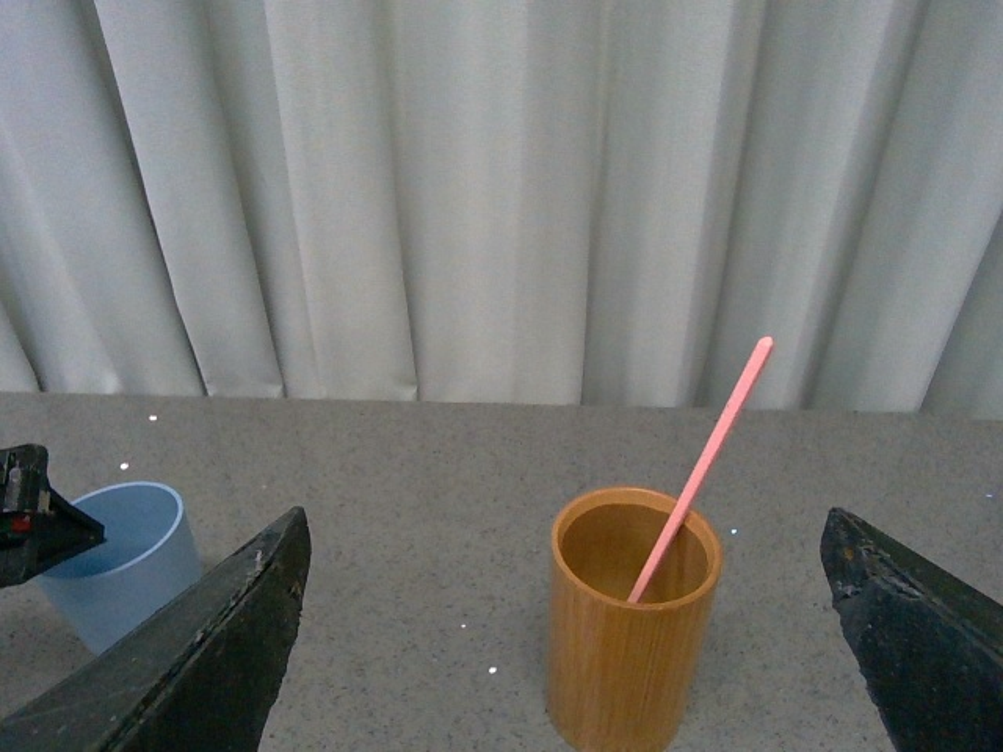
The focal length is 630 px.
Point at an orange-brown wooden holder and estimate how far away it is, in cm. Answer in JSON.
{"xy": [621, 669], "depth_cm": 29.7}
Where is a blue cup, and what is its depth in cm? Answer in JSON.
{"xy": [110, 588], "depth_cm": 32.4}
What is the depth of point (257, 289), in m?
0.605
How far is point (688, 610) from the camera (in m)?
0.281
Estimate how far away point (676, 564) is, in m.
0.327
